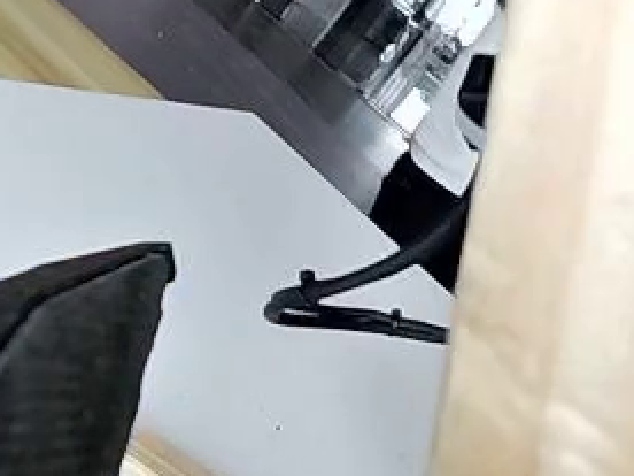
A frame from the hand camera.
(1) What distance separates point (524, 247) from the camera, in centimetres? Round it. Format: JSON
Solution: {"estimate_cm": 6}
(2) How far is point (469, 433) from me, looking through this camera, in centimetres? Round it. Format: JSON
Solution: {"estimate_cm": 7}
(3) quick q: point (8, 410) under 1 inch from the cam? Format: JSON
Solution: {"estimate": false}
